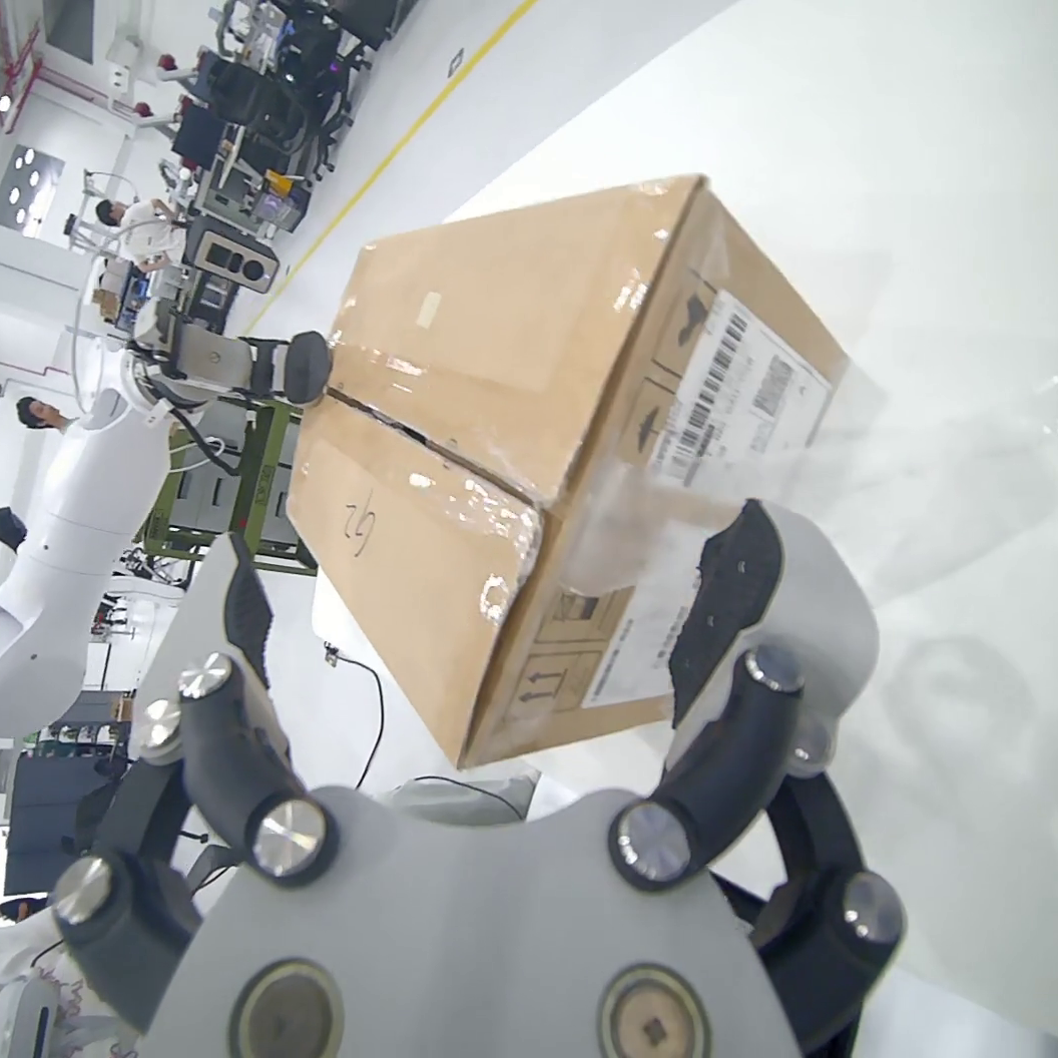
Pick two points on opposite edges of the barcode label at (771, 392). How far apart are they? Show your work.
True span: about 2.4 cm
Edge pixels: (763, 411), (785, 361)
Apparent span = sqrt((785 - 763)^2 + (411 - 361)^2) = 55 px
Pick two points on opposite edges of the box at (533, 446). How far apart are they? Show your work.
True span: about 23.6 cm
Edge pixels: (406, 694), (671, 179)
Apparent span = sqrt((671 - 406)^2 + (694 - 179)^2) = 579 px
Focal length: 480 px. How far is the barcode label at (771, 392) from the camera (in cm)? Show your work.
Distance from the camera = focal length * true span / apparent span = 480 * 2.4 / 55 = 20.9 cm
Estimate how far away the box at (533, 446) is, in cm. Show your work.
Distance from the camera = focal length * true span / apparent span = 480 * 23.6 / 579 = 19.6 cm
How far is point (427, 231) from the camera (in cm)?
28.9
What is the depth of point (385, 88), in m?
3.096
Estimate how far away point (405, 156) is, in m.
2.594
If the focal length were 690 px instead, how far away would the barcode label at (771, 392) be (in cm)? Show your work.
Distance from the camera = focal length * true span / apparent span = 690 * 2.4 / 55 = 30.1 cm
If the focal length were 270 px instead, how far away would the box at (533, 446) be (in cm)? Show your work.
Distance from the camera = focal length * true span / apparent span = 270 * 23.6 / 579 = 11.0 cm
